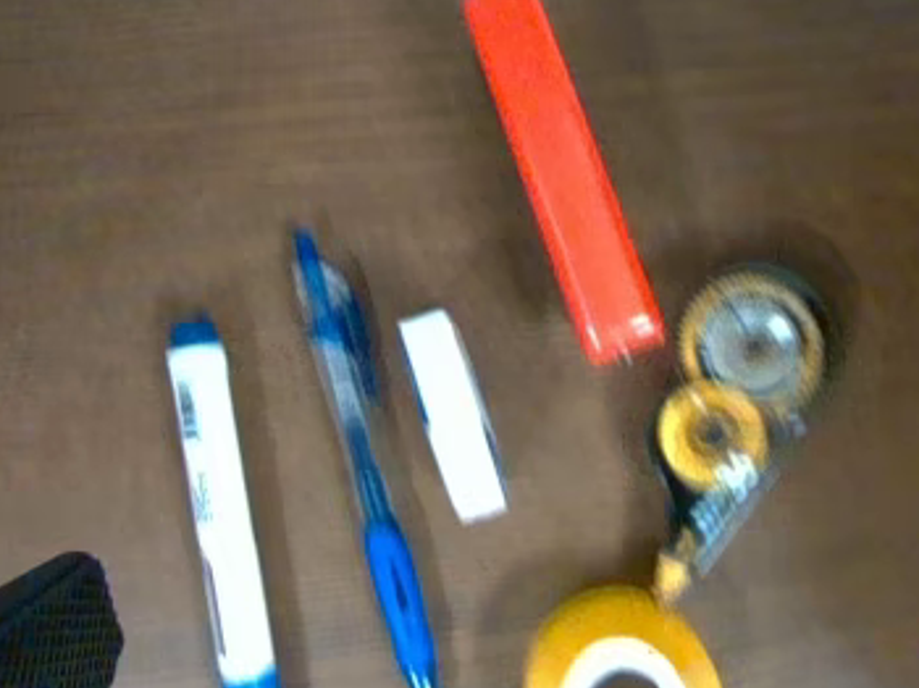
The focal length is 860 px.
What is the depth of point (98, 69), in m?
0.27
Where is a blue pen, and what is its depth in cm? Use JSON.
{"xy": [337, 329], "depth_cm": 24.9}
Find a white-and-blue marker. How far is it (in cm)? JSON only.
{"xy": [198, 358], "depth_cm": 24.2}
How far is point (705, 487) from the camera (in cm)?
23.9
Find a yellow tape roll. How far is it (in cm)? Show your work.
Pixel: (610, 634)
Edge pixels: (526, 674), (718, 674)
Apparent size = 718 − 526 = 192 px
Actual size ≈ 5.2 cm
Distance from the camera = focal length × actual size ÷ apparent size = 860 × 5.2 ÷ 192 = 23.3 cm
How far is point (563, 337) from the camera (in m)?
0.26
